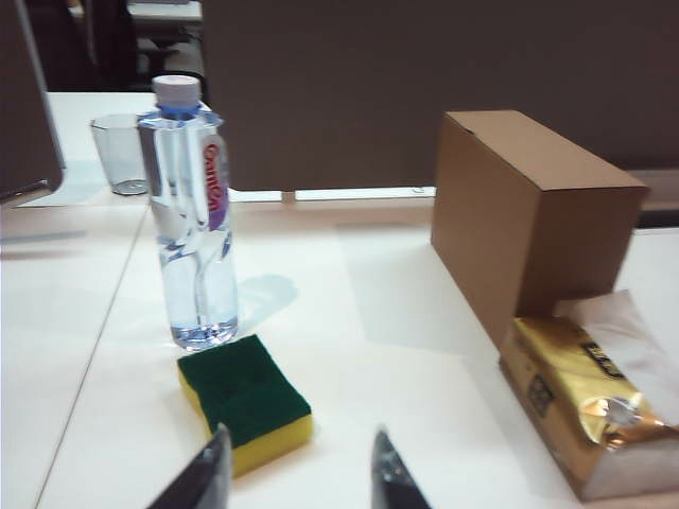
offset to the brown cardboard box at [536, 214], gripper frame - right 0.153m, down 0.075m and forward 0.282m
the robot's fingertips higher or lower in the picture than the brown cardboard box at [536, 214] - lower
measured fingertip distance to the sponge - 0.298m
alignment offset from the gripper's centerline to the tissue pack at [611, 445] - right 0.175m and down 0.176m
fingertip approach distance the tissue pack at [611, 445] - 0.148m
